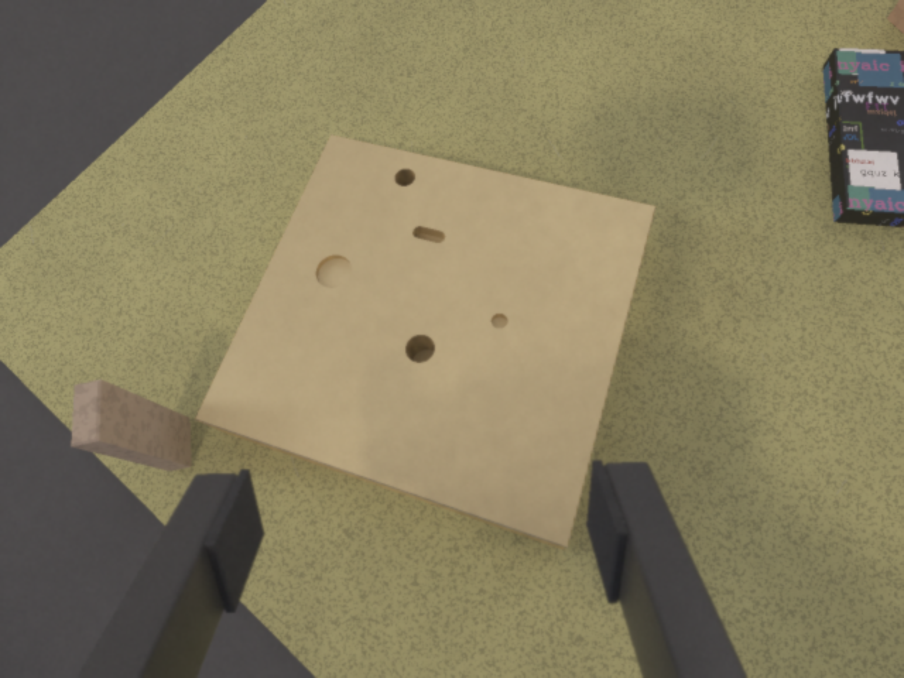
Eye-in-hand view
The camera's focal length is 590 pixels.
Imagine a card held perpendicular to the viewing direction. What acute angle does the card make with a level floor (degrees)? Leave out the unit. 21
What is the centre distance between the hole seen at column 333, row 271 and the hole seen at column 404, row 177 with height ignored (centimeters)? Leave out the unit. 5.4
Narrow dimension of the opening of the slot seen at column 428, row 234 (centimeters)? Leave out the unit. 0.6
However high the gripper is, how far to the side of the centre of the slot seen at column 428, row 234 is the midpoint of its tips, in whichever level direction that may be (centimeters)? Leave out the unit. 11.6
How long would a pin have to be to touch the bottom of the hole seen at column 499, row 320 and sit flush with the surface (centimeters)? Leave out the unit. 0.4
